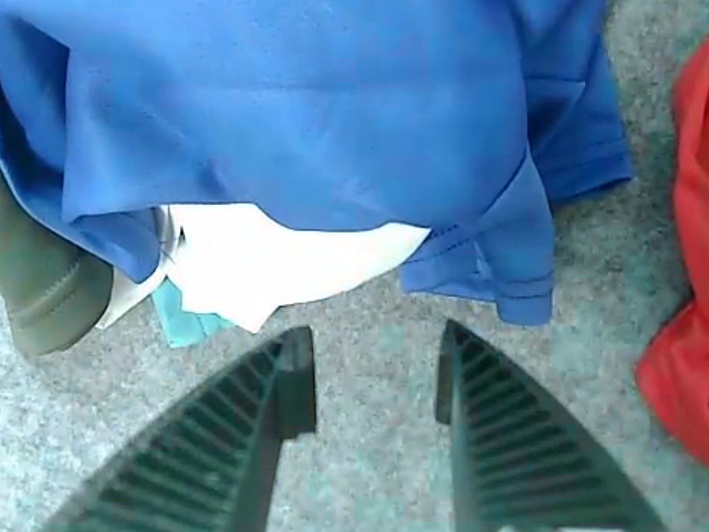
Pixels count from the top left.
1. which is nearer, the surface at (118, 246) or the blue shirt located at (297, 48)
blue shirt located at (297, 48)
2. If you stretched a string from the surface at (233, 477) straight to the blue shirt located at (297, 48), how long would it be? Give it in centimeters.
9.2
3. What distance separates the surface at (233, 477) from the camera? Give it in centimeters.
9.3
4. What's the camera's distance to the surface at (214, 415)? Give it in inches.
4.2
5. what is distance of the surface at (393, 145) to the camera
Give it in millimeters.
155
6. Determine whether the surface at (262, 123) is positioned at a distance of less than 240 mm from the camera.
Yes
